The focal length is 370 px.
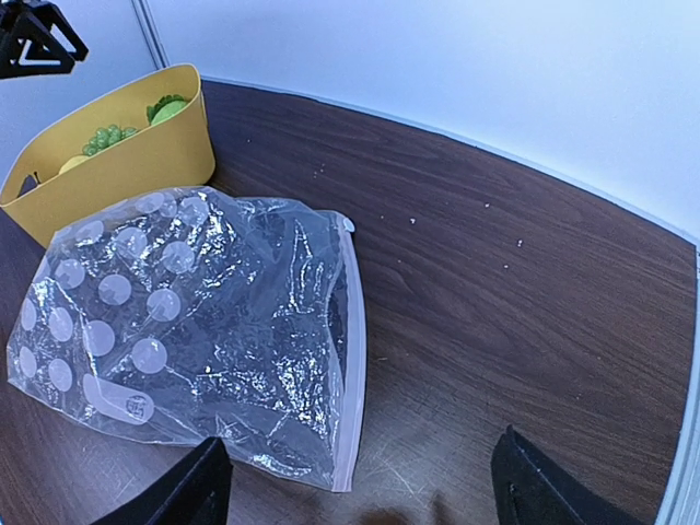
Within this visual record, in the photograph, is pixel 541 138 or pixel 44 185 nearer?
pixel 44 185

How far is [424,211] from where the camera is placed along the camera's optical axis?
0.386m

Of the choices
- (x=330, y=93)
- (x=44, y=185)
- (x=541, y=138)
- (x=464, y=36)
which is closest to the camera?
(x=44, y=185)

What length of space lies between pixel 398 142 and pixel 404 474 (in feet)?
1.263

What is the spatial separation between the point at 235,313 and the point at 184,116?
23.9 centimetres

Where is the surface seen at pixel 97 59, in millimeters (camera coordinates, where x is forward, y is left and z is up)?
(638, 607, 473)

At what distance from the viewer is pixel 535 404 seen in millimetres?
252

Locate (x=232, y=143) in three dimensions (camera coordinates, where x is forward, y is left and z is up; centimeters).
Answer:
(50.5, 18.0, 17.0)

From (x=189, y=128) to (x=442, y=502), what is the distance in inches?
17.16

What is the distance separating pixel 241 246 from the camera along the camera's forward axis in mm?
287

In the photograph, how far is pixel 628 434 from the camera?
0.221 m

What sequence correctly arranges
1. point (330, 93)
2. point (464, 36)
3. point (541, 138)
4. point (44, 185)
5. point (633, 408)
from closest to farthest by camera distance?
point (633, 408) → point (44, 185) → point (464, 36) → point (541, 138) → point (330, 93)

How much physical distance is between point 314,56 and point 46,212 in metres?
0.445

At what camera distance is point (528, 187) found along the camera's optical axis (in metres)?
0.398

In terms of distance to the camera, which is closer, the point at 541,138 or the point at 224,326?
the point at 224,326

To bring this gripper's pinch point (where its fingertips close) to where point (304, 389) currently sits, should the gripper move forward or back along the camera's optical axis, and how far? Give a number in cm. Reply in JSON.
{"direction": "forward", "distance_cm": 16.0}

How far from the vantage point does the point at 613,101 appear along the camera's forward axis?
318mm

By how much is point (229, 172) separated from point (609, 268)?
0.468 meters

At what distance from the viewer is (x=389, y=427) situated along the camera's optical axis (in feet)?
0.839

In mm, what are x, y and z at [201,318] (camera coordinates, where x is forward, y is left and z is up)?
(258, 114, -44)

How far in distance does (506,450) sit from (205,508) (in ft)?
0.260

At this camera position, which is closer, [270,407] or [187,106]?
[270,407]

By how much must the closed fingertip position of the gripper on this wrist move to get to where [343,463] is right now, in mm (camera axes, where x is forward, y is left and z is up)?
(140, 10, -87)

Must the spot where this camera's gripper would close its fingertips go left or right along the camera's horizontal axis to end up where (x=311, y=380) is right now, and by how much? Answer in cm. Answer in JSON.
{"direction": "left", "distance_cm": 3.4}

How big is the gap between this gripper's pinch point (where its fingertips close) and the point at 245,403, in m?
0.175

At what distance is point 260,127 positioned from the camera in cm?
52.3

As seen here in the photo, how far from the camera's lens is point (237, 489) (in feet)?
0.759
